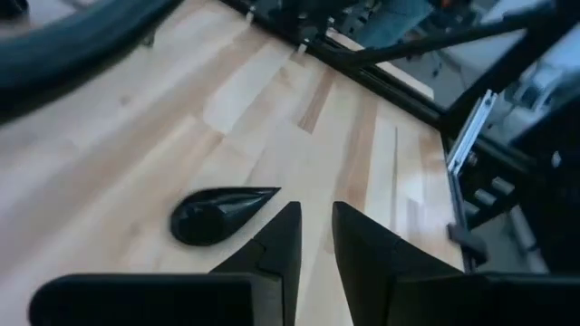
estimated depth of pixel 302,107 - 42.3 centimetres
pixel 465,55 depth estimate - 336.3 centimetres
shallower of pixel 186,248 and pixel 170,72 - pixel 186,248
estimated depth of pixel 409,119 - 55.0 centimetres
camera depth of pixel 208,256 - 23.1 centimetres
distance from camera to pixel 172,305 - 3.6 centimetres
pixel 170,72 to pixel 172,305 dist - 36.5 centimetres
